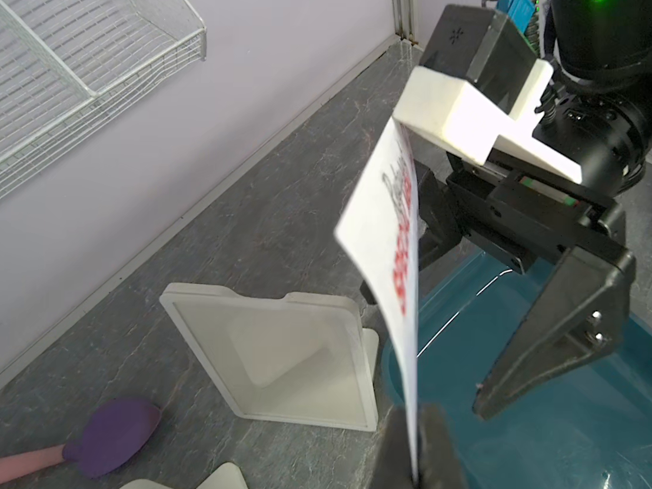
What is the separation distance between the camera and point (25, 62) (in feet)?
1.564

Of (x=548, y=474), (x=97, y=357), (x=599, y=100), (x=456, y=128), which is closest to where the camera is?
(x=456, y=128)

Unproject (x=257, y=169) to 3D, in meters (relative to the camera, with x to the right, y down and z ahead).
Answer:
(-0.108, -0.121, 0.701)

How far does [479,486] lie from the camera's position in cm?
41.8

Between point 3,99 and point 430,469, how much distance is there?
569 mm

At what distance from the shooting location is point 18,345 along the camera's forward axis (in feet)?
2.104

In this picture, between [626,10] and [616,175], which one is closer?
[626,10]

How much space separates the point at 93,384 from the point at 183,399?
125mm

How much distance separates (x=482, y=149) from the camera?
0.125 meters

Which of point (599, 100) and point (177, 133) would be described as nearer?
point (599, 100)

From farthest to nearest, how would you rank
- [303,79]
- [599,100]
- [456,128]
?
[303,79] → [599,100] → [456,128]

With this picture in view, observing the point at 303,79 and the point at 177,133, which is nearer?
the point at 177,133

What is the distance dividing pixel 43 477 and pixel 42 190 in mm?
310

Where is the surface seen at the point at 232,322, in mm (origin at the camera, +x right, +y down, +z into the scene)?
(-75, 61, 374)

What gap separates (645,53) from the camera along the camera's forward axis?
13.6 centimetres

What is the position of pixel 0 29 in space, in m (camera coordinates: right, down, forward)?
(-0.313, -0.203, 0.450)

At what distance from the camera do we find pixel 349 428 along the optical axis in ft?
1.581

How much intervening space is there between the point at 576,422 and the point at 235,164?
2.019ft

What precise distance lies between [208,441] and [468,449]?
300 millimetres

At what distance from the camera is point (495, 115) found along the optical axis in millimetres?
120

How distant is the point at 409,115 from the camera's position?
12.6 cm

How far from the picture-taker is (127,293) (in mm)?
645

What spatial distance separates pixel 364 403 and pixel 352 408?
22 millimetres
